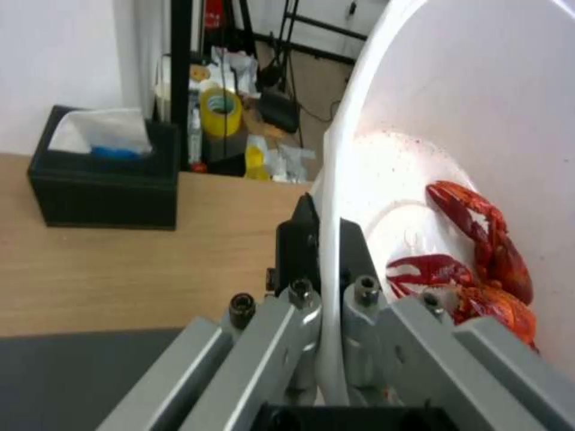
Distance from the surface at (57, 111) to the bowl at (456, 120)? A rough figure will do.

About 572 mm

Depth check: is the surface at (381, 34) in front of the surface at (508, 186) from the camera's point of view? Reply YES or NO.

YES

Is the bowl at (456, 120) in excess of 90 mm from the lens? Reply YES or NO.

YES

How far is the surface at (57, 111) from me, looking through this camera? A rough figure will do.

About 474 mm

